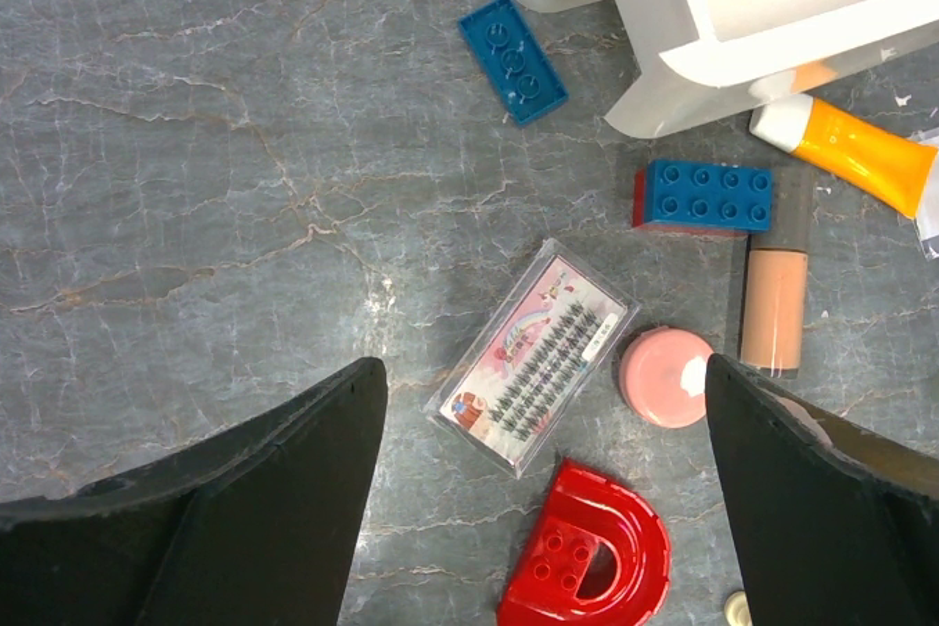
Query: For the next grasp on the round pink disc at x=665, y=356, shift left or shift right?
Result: right
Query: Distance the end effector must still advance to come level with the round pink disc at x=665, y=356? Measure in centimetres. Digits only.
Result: 10.1
